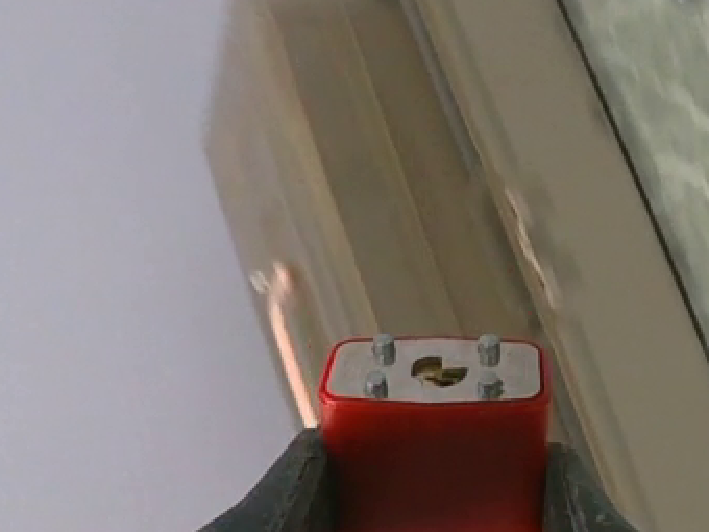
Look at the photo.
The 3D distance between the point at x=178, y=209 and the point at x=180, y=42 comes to 16.1 centimetres.
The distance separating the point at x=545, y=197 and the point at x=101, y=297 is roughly 39.1 centimetres.
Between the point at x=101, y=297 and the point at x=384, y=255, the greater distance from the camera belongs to the point at x=101, y=297.
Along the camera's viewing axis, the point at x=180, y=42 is 85.1 centimetres out.
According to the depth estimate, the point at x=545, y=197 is 51.7 centimetres from the camera.
